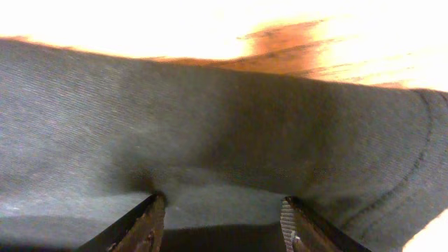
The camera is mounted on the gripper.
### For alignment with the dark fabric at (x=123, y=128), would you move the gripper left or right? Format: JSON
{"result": "left"}

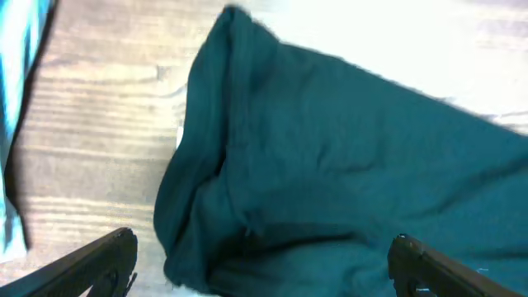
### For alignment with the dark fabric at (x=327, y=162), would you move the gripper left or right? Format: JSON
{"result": "right"}

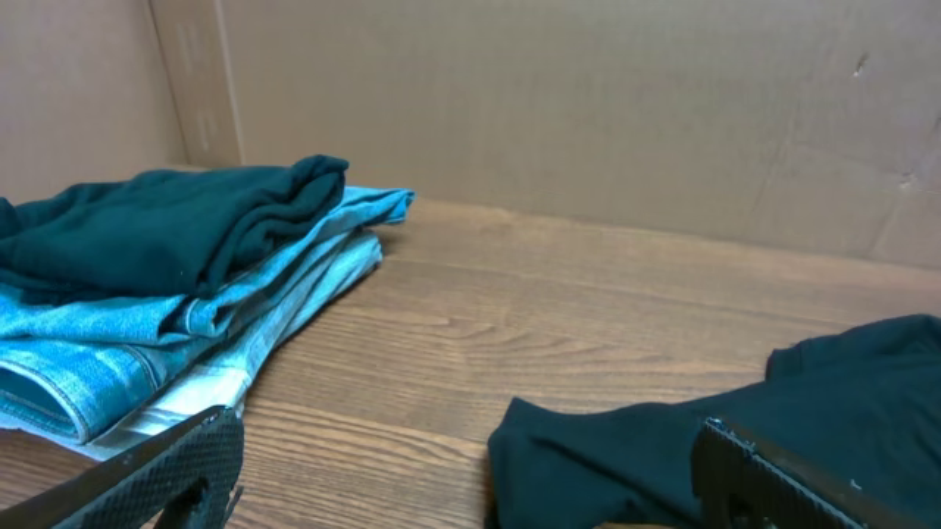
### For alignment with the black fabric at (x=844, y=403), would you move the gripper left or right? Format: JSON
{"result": "right"}

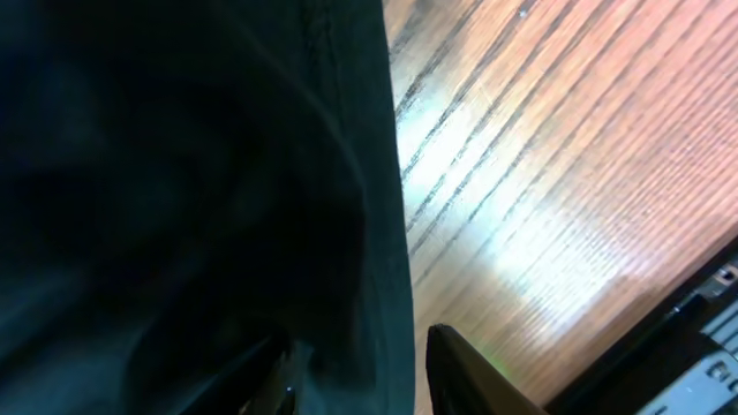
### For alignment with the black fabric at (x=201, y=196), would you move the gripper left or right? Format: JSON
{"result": "left"}

